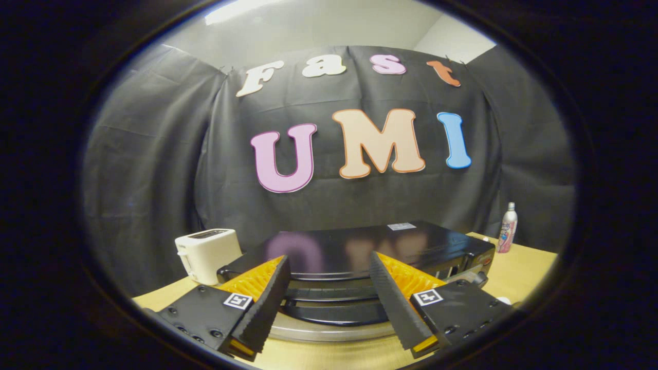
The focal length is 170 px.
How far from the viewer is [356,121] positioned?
613 millimetres

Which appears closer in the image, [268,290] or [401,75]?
[268,290]

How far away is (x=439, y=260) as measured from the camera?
0.13 m

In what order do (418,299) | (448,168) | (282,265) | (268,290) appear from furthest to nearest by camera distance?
1. (448,168)
2. (282,265)
3. (268,290)
4. (418,299)

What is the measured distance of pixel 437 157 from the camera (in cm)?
58.8

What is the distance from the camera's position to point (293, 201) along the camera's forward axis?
63.2 cm

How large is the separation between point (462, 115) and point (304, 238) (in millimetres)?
943

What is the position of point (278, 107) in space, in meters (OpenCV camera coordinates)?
(-0.244, -0.441, 0.652)

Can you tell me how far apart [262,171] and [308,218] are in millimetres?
286

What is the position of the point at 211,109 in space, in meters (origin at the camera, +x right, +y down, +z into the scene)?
(-0.711, -0.558, 0.677)

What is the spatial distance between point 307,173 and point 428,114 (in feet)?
2.02

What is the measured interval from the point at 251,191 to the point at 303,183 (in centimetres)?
23.5

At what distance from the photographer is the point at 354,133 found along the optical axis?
61.3 cm

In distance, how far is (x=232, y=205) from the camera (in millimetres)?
653

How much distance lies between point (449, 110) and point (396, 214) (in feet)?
2.12

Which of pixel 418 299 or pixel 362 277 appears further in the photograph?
pixel 362 277

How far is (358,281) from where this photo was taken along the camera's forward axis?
13.4 centimetres

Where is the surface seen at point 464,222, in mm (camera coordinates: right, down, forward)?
(600, 159, 580)

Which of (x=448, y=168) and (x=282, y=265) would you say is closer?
(x=282, y=265)

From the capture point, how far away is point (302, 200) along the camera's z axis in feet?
2.06

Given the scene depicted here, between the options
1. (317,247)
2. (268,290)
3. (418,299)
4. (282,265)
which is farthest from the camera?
(317,247)

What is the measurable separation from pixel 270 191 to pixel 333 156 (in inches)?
11.64

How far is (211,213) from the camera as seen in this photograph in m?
0.65
